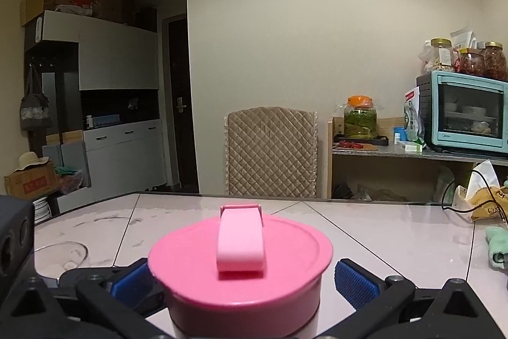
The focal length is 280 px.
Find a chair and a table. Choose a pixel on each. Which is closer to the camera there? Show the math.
Chair: at (271, 152), depth ≈ 123.6 cm
Table: at (394, 235), depth ≈ 42.2 cm
Depths: 42.2 < 123.6
Closer to the camera: table
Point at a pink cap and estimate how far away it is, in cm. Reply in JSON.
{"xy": [239, 273], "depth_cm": 11.0}
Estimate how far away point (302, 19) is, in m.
1.147
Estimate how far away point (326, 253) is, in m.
0.123
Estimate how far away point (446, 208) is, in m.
0.495
